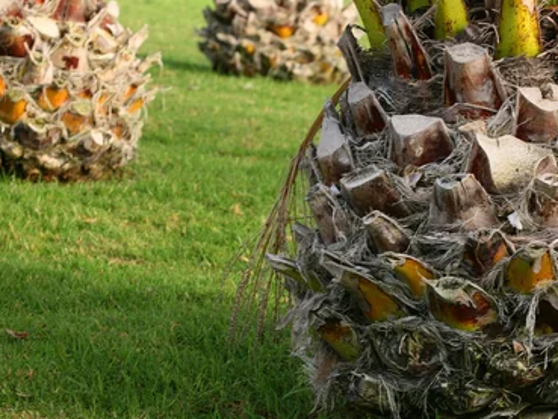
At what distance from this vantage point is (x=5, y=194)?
6.64 meters

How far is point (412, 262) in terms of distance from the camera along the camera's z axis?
3.13 meters

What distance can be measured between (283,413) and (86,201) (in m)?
3.15

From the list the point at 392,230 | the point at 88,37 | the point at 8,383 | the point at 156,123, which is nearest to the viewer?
the point at 392,230

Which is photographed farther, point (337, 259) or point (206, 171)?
point (206, 171)

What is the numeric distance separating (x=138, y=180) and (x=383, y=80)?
3.99 m

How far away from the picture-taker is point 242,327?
4273 mm

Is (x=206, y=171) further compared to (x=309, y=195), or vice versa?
(x=206, y=171)

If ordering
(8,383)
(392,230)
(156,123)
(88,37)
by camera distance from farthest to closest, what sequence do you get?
(156,123) → (88,37) → (8,383) → (392,230)

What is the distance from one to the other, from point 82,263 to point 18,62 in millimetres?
1686

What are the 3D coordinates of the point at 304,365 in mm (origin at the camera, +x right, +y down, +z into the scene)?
(77, 464, 3726)

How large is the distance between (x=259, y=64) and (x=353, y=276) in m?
10.2

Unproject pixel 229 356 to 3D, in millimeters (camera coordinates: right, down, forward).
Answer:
(-170, 500, 4272)

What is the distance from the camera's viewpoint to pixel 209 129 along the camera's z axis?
31.4 ft

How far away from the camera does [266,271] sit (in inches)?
168

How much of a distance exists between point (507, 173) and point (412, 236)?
29 centimetres

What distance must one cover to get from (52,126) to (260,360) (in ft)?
9.87

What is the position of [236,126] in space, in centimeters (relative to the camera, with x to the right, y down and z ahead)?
(-33, -65, 981)

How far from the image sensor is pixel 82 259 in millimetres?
5542

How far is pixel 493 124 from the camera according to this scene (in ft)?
10.7

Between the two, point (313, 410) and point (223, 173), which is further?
point (223, 173)

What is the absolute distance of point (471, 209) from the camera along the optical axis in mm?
3121

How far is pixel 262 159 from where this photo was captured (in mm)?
8403
